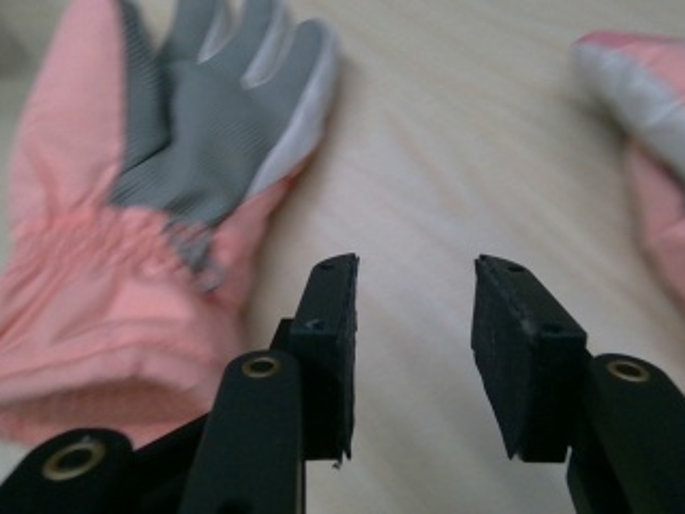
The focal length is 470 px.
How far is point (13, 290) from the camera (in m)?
0.14
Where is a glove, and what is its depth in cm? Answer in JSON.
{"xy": [170, 133], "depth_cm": 17.6}
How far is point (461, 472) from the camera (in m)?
0.15
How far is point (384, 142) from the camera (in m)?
0.21
